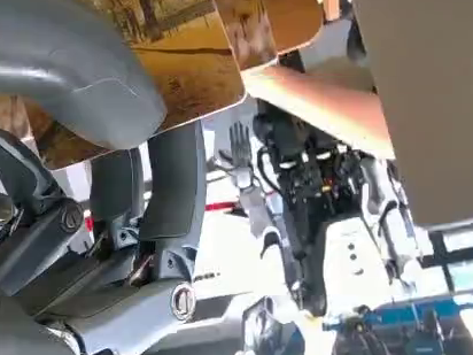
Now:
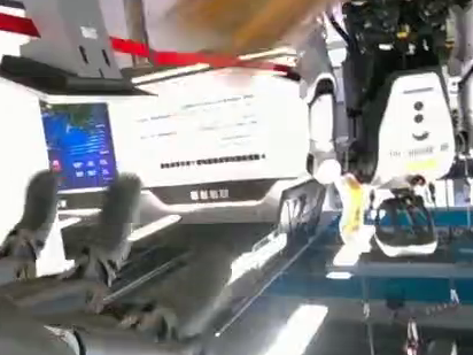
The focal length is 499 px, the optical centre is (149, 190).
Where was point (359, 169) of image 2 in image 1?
[313, 305]
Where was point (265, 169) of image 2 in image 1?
[220, 287]
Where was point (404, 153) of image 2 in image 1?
[347, 287]
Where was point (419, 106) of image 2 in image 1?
[351, 246]
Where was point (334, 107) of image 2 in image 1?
[282, 253]
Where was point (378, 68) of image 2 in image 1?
[312, 217]
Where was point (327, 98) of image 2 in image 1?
[275, 247]
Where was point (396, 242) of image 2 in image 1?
out of view
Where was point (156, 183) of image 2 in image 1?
hidden
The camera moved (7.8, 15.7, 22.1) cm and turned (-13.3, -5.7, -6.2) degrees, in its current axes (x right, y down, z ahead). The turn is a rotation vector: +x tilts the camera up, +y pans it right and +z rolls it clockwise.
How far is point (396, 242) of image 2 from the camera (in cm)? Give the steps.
In image 1: out of view, so can't triangulate
Estimated depth ≈ 184.8 cm
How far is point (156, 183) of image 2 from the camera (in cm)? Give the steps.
In image 1: hidden, so can't triangulate
Estimated depth ≈ 811.1 cm
